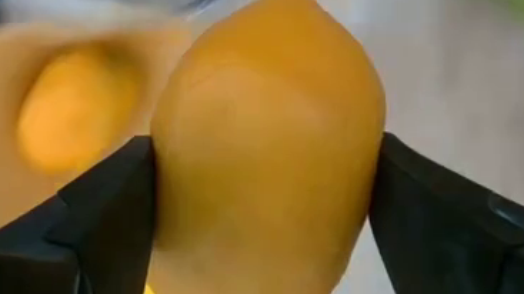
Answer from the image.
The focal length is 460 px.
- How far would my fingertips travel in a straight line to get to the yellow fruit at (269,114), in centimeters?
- approximately 3.0 centimeters
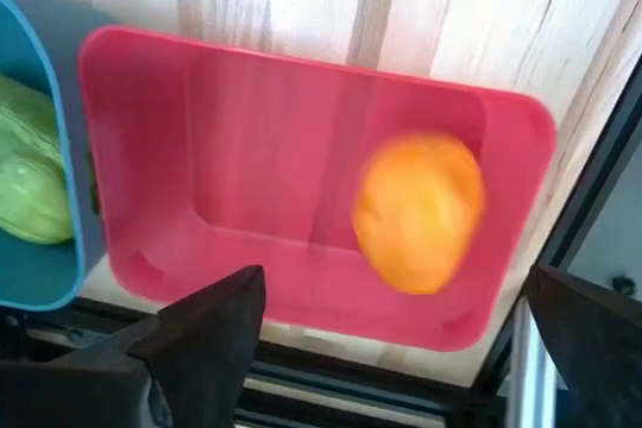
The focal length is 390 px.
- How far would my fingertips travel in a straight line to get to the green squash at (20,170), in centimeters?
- approximately 18.3 centimeters
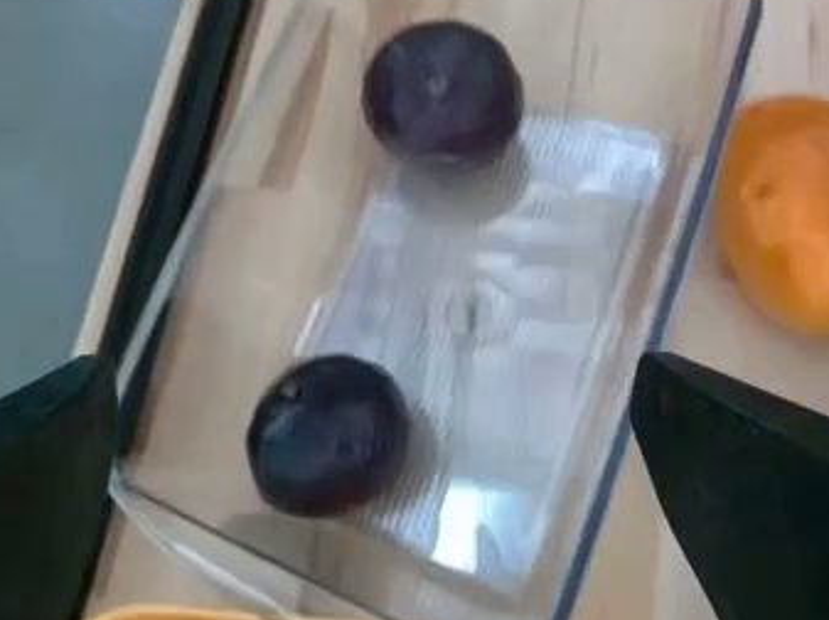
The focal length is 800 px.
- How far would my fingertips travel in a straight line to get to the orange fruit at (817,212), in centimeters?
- approximately 22.6 centimeters
